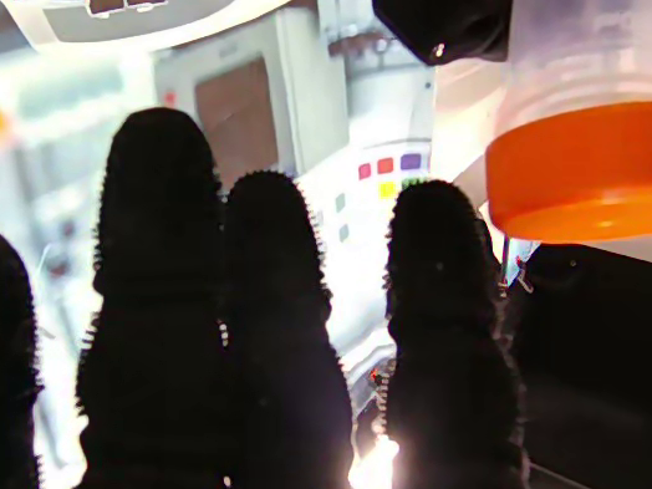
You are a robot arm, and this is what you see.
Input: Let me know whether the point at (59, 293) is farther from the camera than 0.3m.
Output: yes
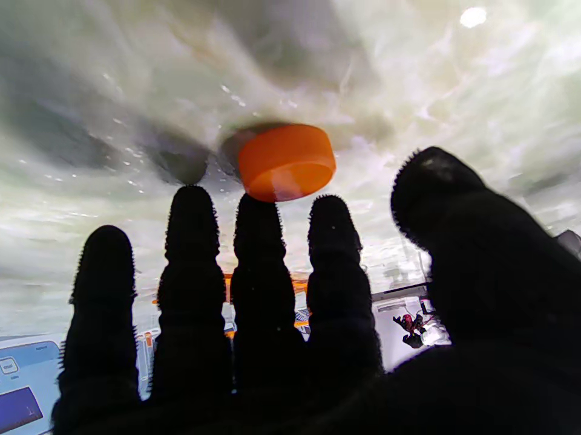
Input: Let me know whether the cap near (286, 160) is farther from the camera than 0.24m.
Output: no
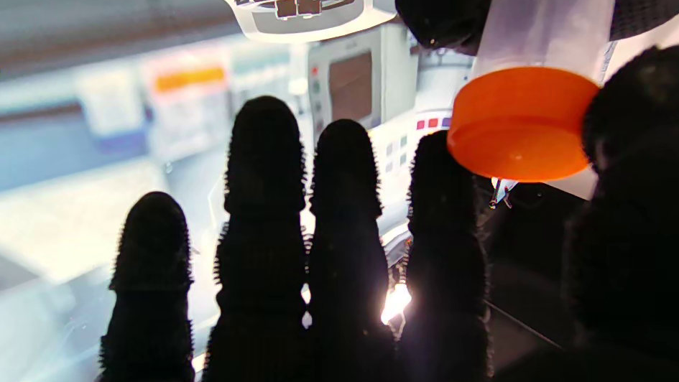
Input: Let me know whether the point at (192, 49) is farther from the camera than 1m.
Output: no
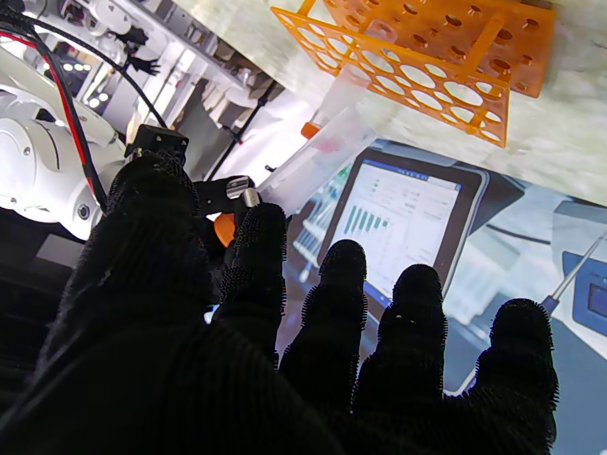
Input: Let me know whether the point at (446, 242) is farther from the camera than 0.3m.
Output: yes
